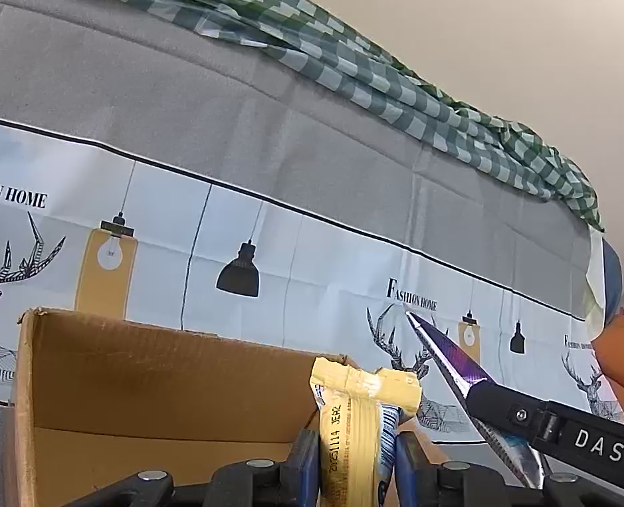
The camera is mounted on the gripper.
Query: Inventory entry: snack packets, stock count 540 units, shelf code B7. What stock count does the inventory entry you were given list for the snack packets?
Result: The entry lists a stock count of 540 units.
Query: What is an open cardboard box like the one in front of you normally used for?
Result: It is normally used for storing or carrying things.
Query: Please identify which of the open cardboard box located at x=108, y=392 and the yellow snack packet located at x=357, y=445 is nearest the camera. Use a full sentence.
Result: Checking the open cardboard box located at x=108, y=392 against the yellow snack packet located at x=357, y=445, the one with less depth is the yellow snack packet.
Query: From the camera, how far is the grey deer-print sheet located at x=108, y=146? Roughly is fine. Use a full sentence.
Result: The range from the camera to the grey deer-print sheet located at x=108, y=146 is 52 centimeters.
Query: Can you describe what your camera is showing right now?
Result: A yellow packet is held in the gripper beside an open cardboard box, with a grey and white sheet printed with deer and hanging lamps behind, and a green checked cloth along its top.
